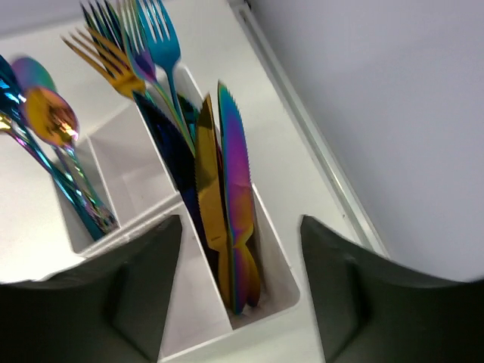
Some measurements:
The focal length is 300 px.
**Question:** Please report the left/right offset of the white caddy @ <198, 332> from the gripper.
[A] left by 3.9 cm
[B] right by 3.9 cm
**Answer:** [A]

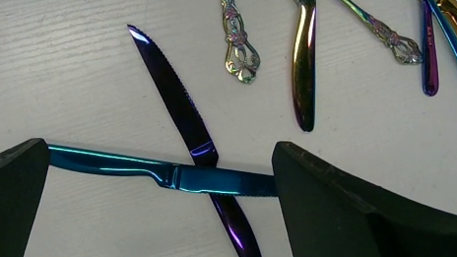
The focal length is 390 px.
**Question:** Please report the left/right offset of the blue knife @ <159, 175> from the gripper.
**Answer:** left by 0.6 cm

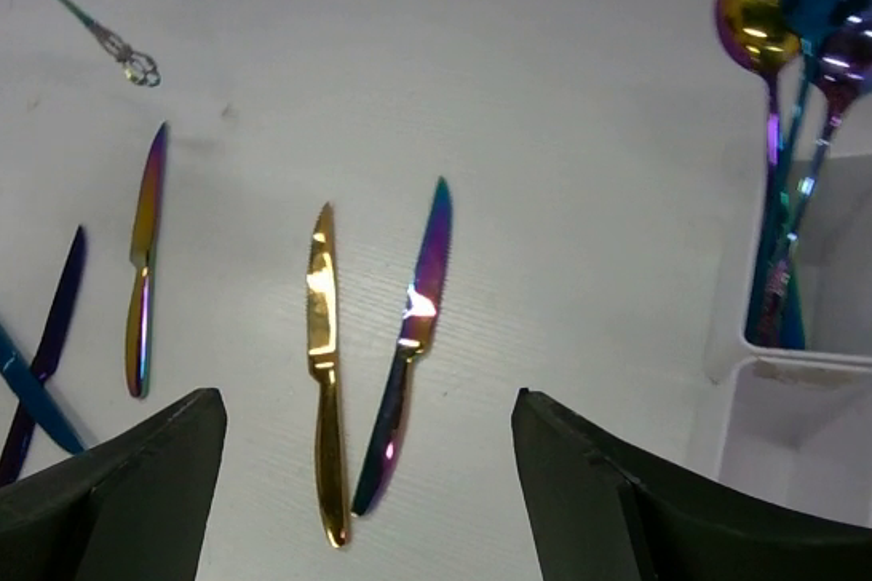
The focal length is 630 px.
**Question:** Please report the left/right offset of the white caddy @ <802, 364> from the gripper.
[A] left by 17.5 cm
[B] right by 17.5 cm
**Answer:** [B]

